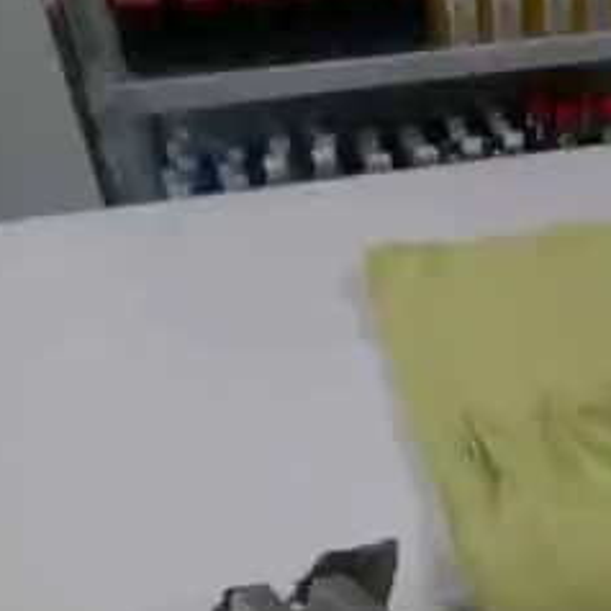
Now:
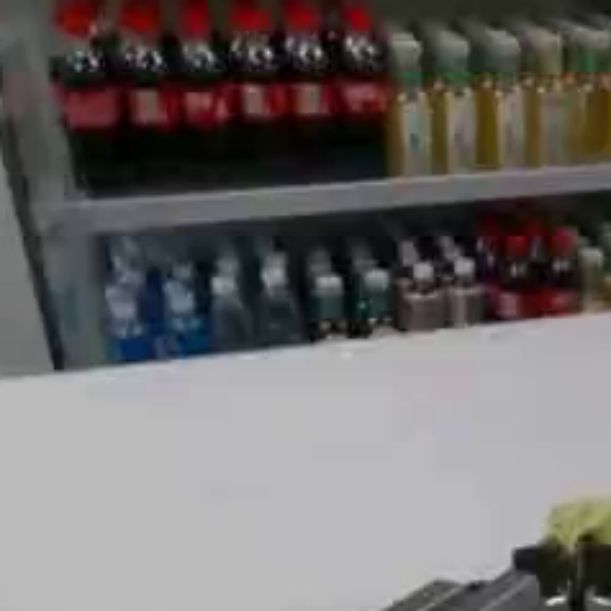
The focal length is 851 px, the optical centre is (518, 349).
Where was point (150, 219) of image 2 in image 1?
[200, 98]
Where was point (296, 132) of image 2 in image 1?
[339, 4]
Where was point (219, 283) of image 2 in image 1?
[271, 164]
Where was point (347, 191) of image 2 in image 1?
[393, 62]
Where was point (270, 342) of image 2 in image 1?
hidden
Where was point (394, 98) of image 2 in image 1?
out of view
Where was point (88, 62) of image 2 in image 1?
out of view
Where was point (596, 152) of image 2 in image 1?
out of view
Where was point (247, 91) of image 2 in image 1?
out of view
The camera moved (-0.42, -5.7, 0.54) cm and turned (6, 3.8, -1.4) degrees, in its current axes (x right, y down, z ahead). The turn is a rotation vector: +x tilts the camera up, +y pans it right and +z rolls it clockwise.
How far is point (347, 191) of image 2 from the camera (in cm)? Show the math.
Same point in image 1: (393, 62)
Lens distortion: small
Corrected for the turn = (393, 62) rotated by (-6, -3.8, 1.4) degrees = (345, 152)
Parallax in y = 152 - 191 = -39 px
Pixels from centre = 152 - 349 = -197 px
Depth = (focal length * move down - pixels from centre * move ahead) / parallax = (851 * (-5.7) - (-197) * 0.54) / (-39) = (-4850.7 - (-106.38)) / (-39) = -4744.32 / (-39) = 121.6 cm
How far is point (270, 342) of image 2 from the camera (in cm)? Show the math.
Same point in image 1: hidden, so can't triangulate
Estimated depth ~ 128.4 cm
